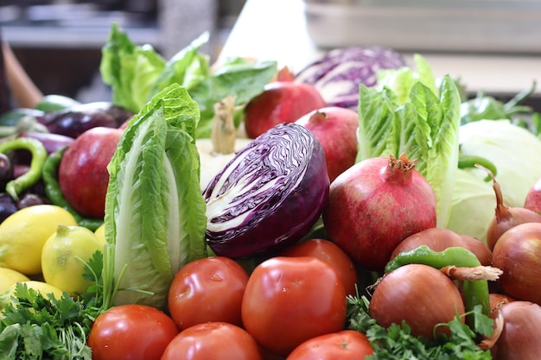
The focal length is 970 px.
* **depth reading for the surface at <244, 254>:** 86.7 cm.
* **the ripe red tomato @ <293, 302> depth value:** 76.3 cm.
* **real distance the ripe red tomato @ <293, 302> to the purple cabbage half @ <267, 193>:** 12.6 cm.
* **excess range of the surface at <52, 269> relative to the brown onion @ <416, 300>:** 16.1 cm.
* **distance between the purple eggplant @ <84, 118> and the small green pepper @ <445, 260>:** 63.6 cm.
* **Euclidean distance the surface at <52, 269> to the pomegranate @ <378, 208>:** 30.8 cm.
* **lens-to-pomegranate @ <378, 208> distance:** 84.6 cm.
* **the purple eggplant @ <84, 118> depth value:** 125.8 cm.
